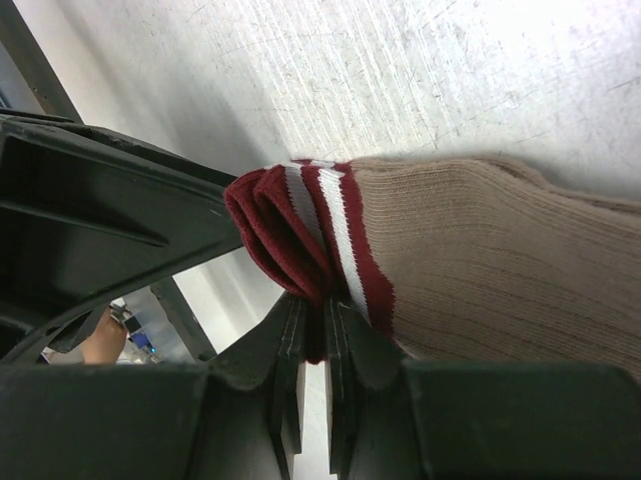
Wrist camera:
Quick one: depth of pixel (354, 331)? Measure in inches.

4.0 in

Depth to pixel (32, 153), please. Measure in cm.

11.8 cm

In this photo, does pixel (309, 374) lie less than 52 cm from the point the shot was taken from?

yes

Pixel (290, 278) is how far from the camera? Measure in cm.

12.9 cm

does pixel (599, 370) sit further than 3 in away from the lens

no

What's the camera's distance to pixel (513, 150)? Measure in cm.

7.8 cm

